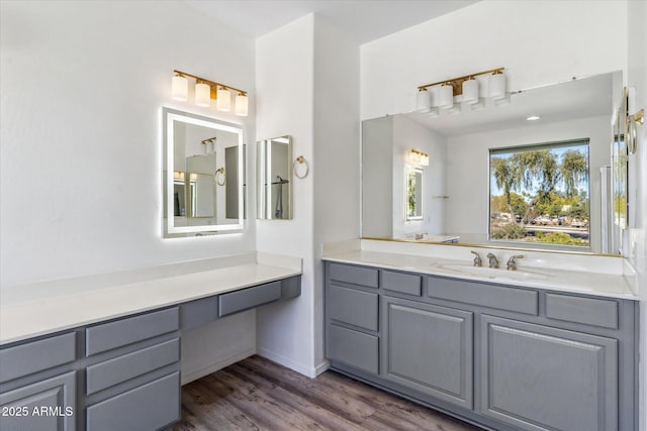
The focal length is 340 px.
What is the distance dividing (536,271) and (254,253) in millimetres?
2026

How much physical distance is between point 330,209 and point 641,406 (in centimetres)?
198

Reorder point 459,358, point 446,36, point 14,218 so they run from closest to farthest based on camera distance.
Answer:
1. point 14,218
2. point 459,358
3. point 446,36

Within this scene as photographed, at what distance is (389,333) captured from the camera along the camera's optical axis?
2.24 meters

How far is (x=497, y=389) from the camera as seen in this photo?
6.00ft

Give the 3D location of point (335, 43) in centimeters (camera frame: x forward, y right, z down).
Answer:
(266, 9, -136)

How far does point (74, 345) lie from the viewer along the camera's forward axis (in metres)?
1.42

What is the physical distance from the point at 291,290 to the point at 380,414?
38.7 inches

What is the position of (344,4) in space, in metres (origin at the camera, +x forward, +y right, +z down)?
(2.33, 0.14, -1.46)

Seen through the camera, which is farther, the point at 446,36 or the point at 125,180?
the point at 446,36

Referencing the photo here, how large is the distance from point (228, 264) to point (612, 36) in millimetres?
2830

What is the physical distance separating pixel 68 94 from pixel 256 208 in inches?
56.0

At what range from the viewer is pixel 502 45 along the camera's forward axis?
7.29ft

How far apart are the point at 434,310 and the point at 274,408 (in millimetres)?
1186

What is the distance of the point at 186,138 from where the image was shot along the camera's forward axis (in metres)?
2.35

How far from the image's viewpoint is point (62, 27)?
180 cm

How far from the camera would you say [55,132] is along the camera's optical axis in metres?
1.78

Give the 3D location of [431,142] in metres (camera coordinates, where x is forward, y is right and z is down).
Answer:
(2.59, 0.83, -0.56)

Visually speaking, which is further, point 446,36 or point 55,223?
point 446,36

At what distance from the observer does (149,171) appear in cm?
216

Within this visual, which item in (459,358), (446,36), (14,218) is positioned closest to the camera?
(14,218)

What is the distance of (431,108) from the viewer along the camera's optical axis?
2.54 meters

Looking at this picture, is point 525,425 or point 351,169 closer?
point 525,425
